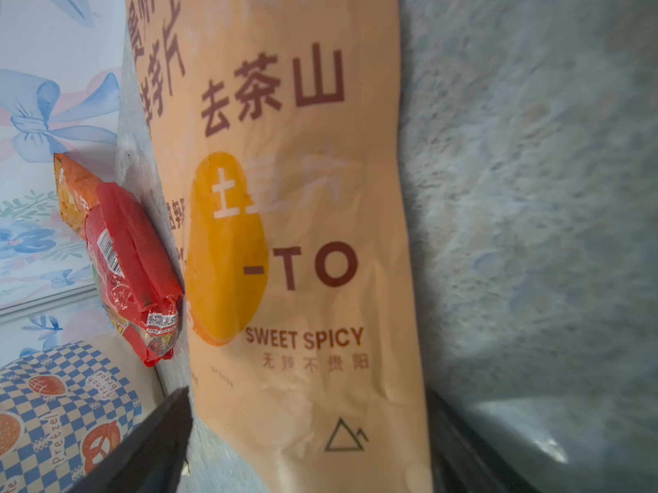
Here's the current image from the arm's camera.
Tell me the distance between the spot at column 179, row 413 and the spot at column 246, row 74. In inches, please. 3.8 inches
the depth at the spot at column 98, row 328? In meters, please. 0.808 meters
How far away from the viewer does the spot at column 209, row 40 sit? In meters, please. 0.083 meters
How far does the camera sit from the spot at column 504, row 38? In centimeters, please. 6.5 centimeters
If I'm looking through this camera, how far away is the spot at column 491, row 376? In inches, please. 3.2 inches
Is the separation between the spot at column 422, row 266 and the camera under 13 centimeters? yes
